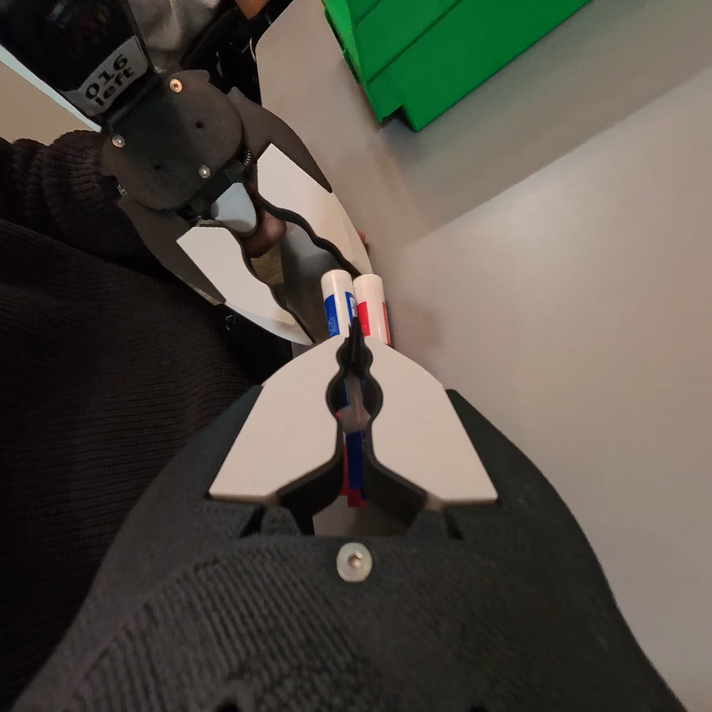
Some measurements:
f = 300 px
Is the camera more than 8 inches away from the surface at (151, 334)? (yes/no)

Yes.

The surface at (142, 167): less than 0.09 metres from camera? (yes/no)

No.

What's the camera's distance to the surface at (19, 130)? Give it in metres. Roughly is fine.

2.37 metres.

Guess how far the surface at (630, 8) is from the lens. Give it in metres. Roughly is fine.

0.16 metres.

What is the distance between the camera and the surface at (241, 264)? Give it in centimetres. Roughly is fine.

17 centimetres.

